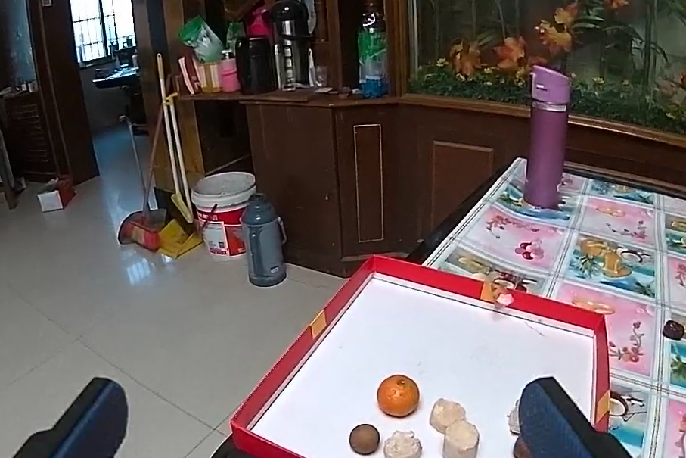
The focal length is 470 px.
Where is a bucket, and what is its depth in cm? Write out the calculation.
Pixel: (218, 197)
Edges: (223, 172), (223, 259)
Apparent size = 259 − 172 = 87 px
Real size ≈ 40.0 cm
Distance from the camera = focal length × real size ÷ apparent size = 470 × 40.0 ÷ 87 = 216.1 cm
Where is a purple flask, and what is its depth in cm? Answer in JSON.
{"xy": [550, 88], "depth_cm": 60.0}
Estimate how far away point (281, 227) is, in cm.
187.9
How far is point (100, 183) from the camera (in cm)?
328.5
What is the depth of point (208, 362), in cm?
150.3
